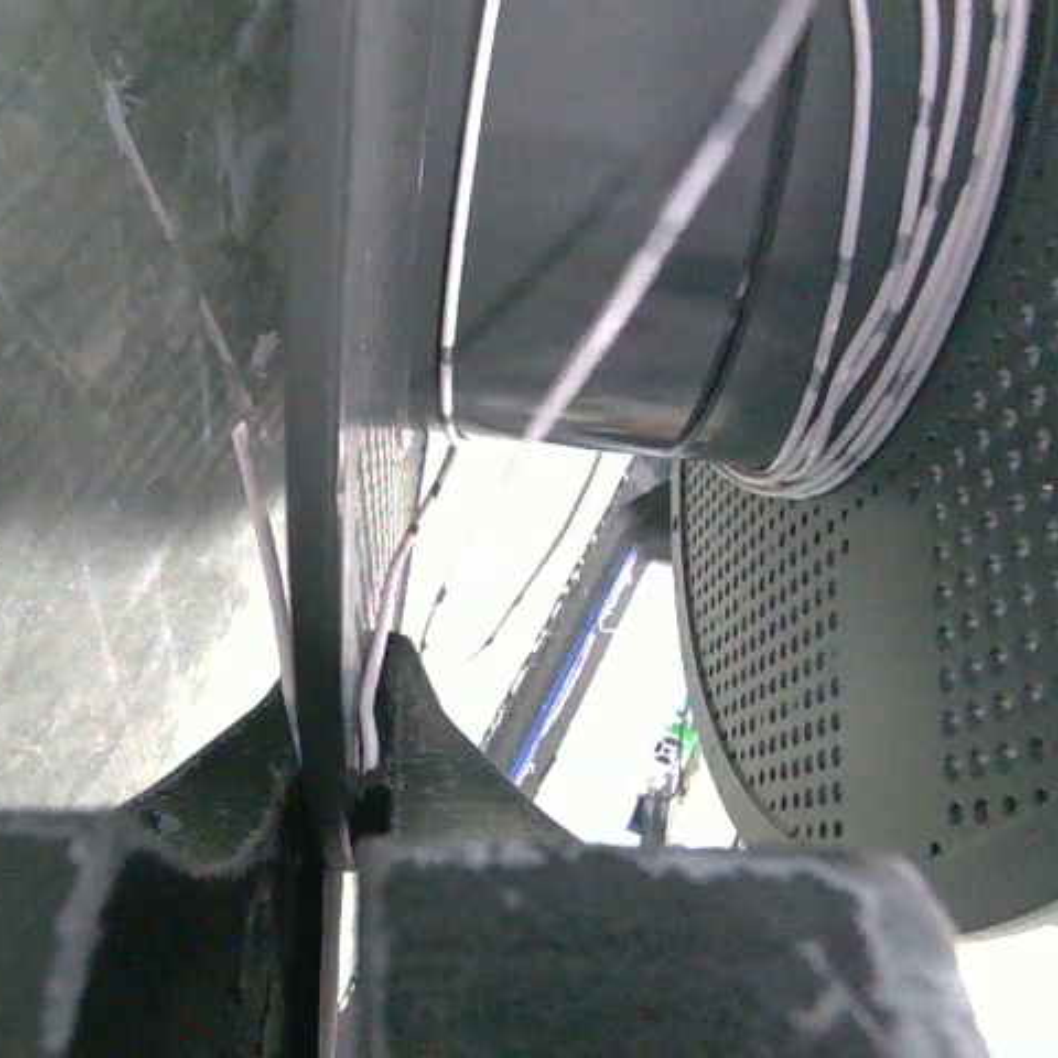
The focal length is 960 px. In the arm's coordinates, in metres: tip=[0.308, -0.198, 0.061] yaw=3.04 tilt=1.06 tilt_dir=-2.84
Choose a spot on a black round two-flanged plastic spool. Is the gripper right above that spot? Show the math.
Black round two-flanged plastic spool: pixel (1015, 640)
Spot straight below the gripper: (116, 548)
Error right in the image ≈ 0.078 m
Error up in the image ≈ -0.013 m
Image right, in the arm's axes = (cos(yaw), sin(yaw)) = (cos(3.04), sin(3.04)) = (-0.995, 0.101)
Image up, in the arm's axes = (-sin(yaw), cos(yaw)) = (-0.101, -0.995)
Move = error right · image right + error up · image up = 0.078 · (-0.995, 0.101) + (-0.013) · (-0.101, -0.995) = (-0.076, 0.021) m
Target = tip + move = (0.308, -0.198) + (-0.076, 0.021) = (0.232, -0.177) m
Distance to move = √((-0.076)² + 0.021²) = 0.079 m
Lined up (within 0.02 m)? 0.079 ≥ 0.02, so no
